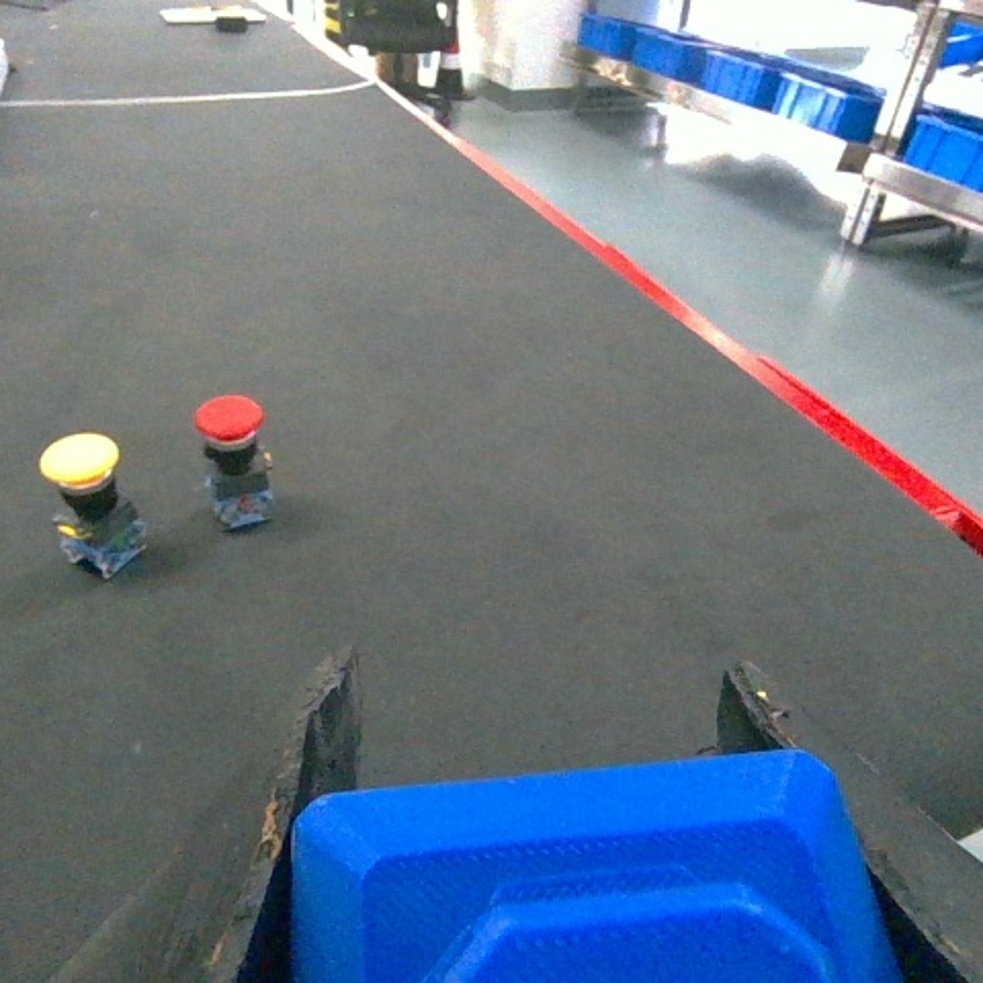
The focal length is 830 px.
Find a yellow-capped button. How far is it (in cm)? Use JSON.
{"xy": [80, 459], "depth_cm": 44.2}
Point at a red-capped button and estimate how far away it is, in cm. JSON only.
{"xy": [228, 418], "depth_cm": 47.8}
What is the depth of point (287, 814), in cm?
7.1
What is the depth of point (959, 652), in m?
0.480
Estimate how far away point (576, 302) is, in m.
0.820
